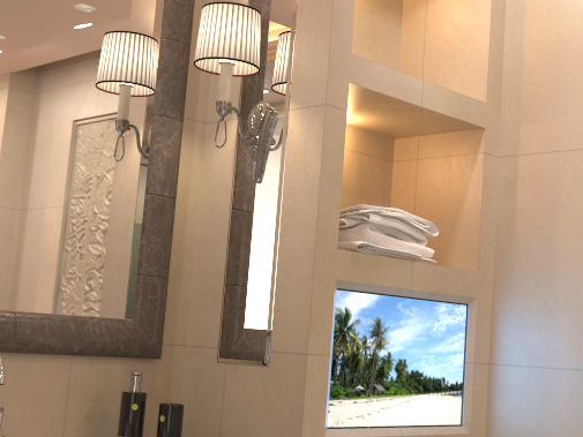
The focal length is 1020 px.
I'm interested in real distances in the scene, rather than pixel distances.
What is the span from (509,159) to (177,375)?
46.7 inches

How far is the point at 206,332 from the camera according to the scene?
9.43 feet

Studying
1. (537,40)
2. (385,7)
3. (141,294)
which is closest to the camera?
(141,294)

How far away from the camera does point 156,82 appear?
287 centimetres

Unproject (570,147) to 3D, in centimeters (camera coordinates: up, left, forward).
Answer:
(21, -82, 296)

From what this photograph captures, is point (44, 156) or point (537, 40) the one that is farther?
point (537, 40)

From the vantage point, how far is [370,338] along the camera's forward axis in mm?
2750

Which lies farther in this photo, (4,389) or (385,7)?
(385,7)

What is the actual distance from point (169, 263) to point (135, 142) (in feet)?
1.13

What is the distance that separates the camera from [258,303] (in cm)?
272

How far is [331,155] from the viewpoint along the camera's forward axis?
104 inches

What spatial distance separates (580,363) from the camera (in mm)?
2841

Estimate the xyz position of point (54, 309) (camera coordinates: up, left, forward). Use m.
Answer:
(-0.23, 0.59, 2.64)

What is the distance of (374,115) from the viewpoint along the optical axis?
307 centimetres

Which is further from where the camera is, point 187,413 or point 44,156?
point 187,413

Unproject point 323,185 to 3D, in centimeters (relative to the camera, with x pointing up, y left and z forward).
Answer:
(9, -8, 263)

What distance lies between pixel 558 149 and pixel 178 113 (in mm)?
1115

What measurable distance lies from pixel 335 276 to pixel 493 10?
1088 mm

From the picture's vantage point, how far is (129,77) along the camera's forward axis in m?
2.81

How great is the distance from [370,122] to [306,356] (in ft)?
2.96

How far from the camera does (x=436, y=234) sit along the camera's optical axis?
9.74 feet

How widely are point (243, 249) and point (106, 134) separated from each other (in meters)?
0.47

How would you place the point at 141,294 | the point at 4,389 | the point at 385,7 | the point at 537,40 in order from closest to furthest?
the point at 4,389
the point at 141,294
the point at 537,40
the point at 385,7
